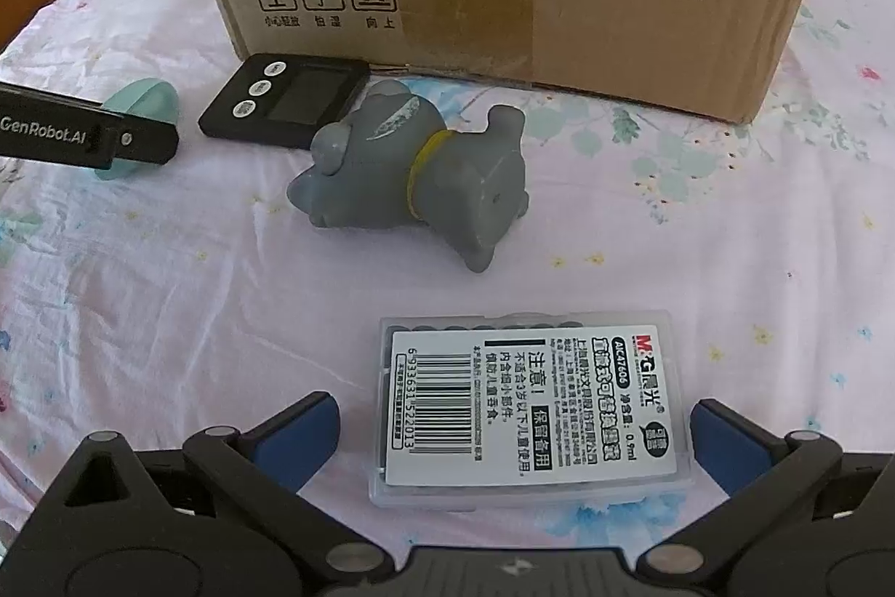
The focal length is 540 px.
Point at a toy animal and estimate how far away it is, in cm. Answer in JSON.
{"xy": [390, 165], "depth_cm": 15.5}
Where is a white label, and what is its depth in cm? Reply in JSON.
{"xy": [507, 405], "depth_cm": 14.3}
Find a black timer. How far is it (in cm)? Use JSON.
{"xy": [278, 99], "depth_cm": 21.0}
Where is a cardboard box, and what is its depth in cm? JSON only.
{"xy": [685, 21], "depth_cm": 17.4}
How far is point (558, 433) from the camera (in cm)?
14.0
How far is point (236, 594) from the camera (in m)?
0.045
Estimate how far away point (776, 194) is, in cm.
19.7
